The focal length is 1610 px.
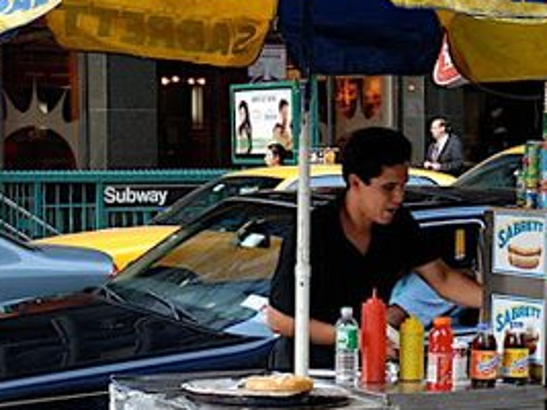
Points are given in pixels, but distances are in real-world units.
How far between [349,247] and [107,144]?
691 inches

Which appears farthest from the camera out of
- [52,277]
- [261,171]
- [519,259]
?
[261,171]

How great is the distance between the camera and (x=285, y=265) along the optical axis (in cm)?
556

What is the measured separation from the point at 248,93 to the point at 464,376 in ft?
39.7

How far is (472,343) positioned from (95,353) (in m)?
1.94

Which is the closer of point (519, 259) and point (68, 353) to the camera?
point (519, 259)

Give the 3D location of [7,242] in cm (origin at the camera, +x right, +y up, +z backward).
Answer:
(-155, -23, -970)

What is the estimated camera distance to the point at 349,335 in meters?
4.92

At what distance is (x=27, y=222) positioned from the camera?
1454 cm

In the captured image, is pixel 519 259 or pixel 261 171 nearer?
pixel 519 259

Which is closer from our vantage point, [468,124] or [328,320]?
[328,320]

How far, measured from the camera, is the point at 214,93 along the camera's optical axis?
24.1 meters

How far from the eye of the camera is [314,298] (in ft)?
18.2

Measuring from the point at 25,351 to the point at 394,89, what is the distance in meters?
19.2

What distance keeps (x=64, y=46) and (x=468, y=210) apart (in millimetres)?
2137

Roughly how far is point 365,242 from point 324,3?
3.49 feet

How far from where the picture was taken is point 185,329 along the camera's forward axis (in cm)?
664

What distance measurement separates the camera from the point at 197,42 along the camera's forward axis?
649 cm

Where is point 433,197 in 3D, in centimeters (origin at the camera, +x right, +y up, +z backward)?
(76, 4, -767)

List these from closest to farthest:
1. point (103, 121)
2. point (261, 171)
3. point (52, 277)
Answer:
point (52, 277), point (261, 171), point (103, 121)

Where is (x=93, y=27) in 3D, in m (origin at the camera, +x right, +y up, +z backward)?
(-0.67, 0.66, -6.19)

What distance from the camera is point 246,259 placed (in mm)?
7194

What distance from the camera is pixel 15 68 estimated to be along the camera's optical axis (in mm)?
22663
